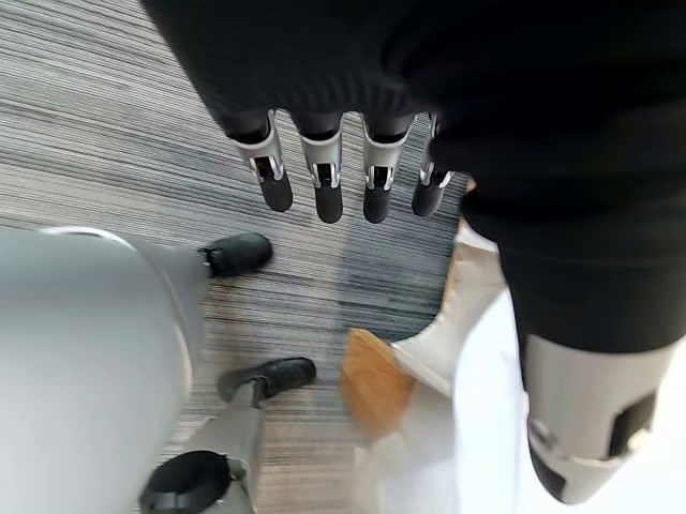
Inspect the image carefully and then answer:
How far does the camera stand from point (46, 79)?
1.592ft

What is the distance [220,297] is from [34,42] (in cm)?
45.4

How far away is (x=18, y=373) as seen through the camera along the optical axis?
4.35 inches

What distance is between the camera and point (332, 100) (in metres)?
0.070

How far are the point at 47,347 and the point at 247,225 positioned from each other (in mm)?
487

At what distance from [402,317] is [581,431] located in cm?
65.0

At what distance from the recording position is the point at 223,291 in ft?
1.953

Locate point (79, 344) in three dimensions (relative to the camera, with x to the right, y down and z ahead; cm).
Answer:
(-10.9, 2.8, 13.6)

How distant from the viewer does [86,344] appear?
138mm

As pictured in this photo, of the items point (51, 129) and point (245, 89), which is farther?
point (51, 129)

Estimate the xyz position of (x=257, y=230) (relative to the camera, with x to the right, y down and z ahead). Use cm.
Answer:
(-16.5, -8.1, 59.7)

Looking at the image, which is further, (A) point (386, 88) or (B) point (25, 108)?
(B) point (25, 108)

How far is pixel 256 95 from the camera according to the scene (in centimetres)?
7.3

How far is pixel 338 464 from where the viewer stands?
71.5 centimetres

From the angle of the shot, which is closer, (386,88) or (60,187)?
(386,88)

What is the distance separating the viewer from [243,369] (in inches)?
24.46

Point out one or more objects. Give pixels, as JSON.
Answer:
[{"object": "wooden bed leg", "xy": [375, 387]}]

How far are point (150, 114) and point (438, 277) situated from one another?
1.971 ft
